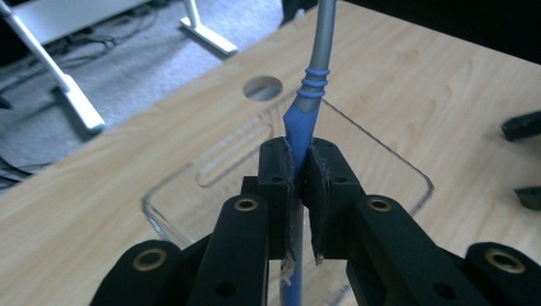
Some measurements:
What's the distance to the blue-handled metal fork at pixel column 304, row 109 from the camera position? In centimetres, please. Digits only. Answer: 9.5
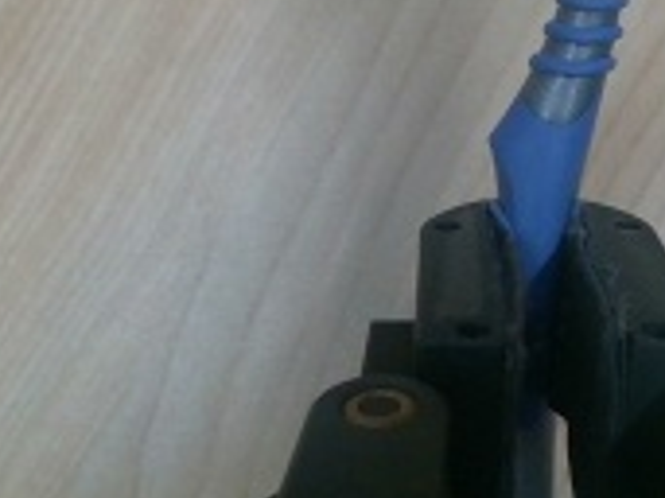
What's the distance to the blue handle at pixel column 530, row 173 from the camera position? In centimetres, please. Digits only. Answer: 9.5
